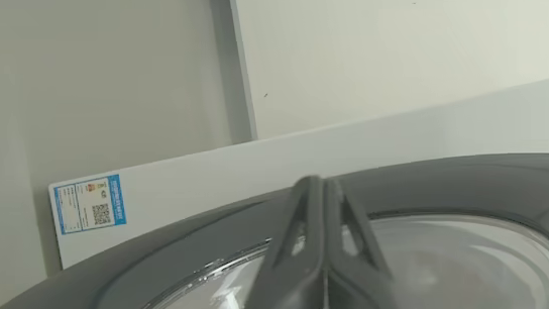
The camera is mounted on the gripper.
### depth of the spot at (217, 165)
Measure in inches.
In this image, the depth of the spot at (217, 165) is roughly 21.8 in.

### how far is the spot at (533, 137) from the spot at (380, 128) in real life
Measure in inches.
Taking depth into account, the spot at (380, 128) and the spot at (533, 137) are 5.3 in apart.

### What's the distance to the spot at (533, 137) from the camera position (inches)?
Along the camera's viewing axis, the spot at (533, 137) is 16.3 in out.

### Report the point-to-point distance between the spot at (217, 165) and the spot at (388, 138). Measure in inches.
distance from the spot at (217, 165) to the spot at (388, 138) is roughly 7.7 in

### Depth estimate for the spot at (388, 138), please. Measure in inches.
The estimated depth of the spot at (388, 138) from the camera is 18.2 in.

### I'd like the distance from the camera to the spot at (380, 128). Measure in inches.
The spot at (380, 128) lies at roughly 18.3 in from the camera.

